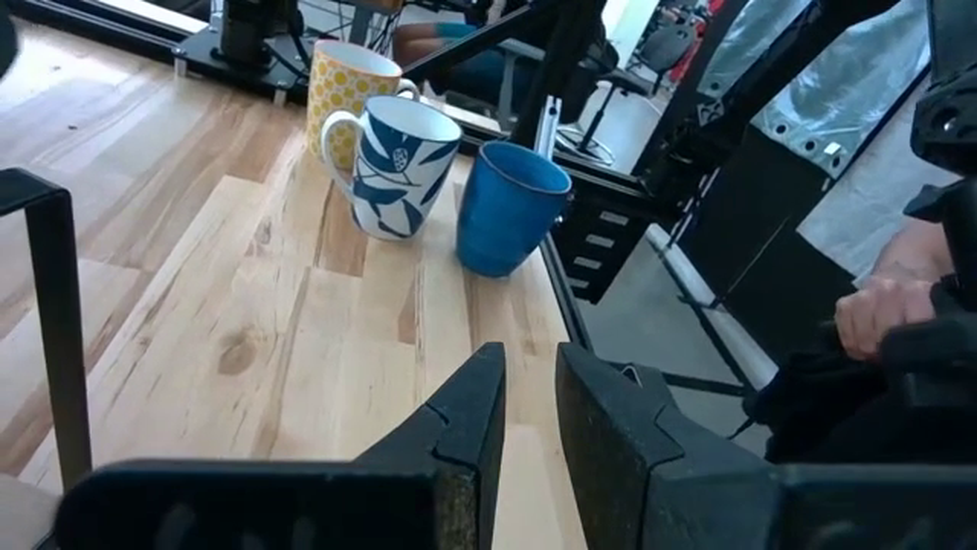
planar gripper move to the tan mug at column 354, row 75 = left: 0.14 m, then up: 0.08 m
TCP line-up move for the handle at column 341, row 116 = left: 0.13 m, then up: 0.04 m
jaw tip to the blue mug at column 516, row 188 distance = 0.30 m
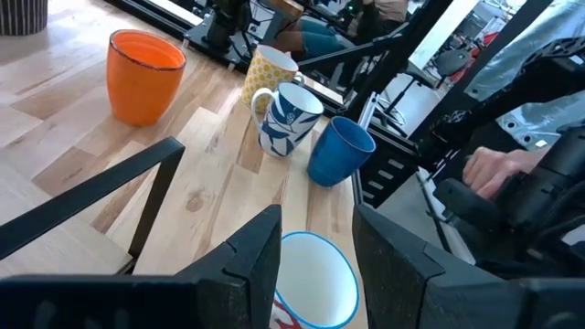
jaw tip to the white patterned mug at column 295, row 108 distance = 0.36 m
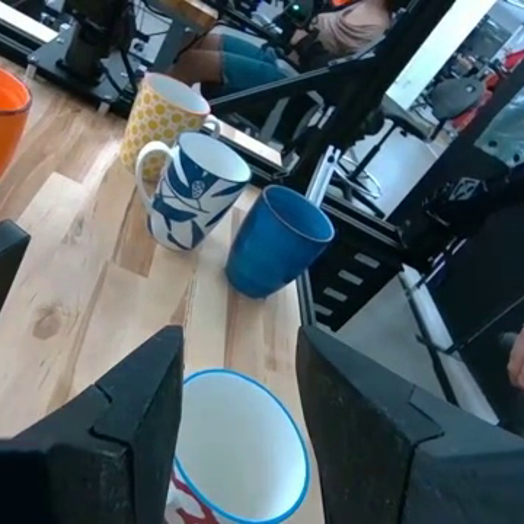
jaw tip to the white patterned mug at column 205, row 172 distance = 0.36 m
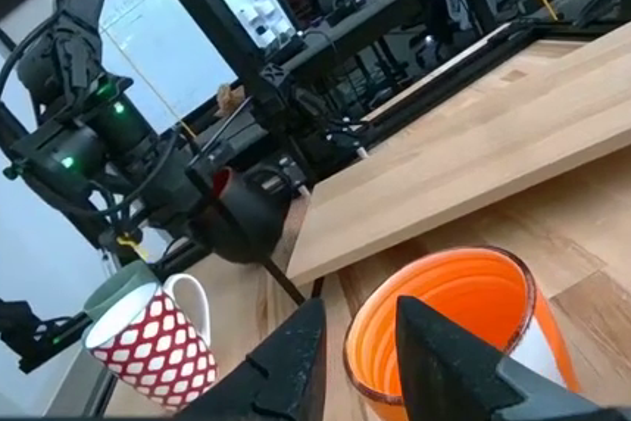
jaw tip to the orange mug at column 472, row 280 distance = 0.14 m
